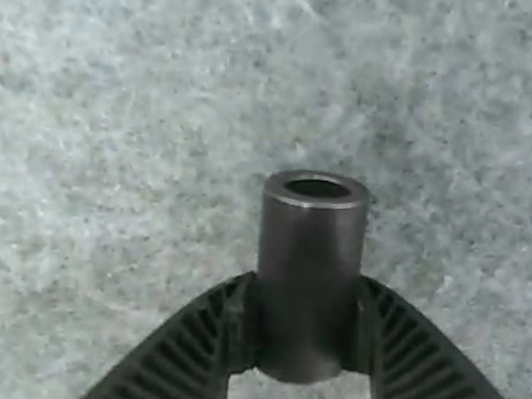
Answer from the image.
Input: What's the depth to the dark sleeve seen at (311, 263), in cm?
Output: 11.3
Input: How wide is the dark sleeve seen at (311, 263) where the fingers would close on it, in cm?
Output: 2.0
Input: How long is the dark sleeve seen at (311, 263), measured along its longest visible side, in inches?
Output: 1.6
